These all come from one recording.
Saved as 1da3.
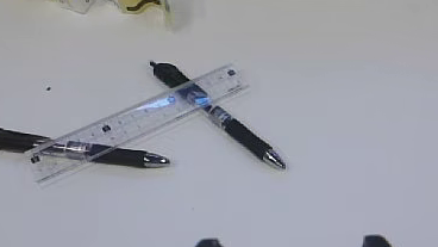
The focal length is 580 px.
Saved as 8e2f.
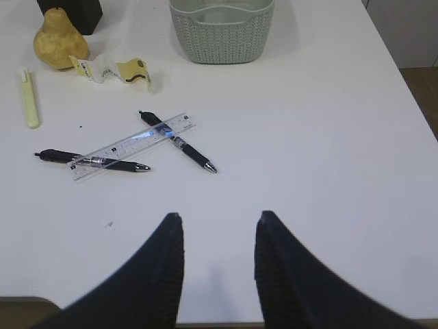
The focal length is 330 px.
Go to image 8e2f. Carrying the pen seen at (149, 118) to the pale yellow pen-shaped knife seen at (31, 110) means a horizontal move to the left in the frame.
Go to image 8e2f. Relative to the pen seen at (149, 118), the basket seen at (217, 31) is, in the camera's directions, 3.6 in right, 4.8 in up and 0.8 in forward.
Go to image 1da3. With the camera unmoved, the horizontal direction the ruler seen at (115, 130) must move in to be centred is right.
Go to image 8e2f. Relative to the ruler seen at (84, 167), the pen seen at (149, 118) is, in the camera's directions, 2.6 in right, 2.5 in up and 2.0 in forward.
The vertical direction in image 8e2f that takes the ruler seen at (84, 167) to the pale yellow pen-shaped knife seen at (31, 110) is up.
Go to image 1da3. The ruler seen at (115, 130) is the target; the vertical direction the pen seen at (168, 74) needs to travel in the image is down.
